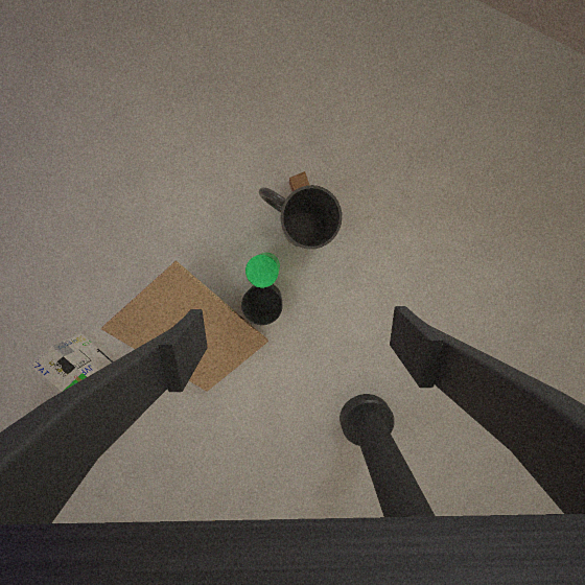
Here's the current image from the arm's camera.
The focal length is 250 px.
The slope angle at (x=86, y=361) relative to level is 90°.
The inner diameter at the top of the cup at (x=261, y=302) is 5.5 cm.
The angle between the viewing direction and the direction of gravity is 11°.
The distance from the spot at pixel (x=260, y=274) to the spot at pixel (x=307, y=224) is 12.2 cm.
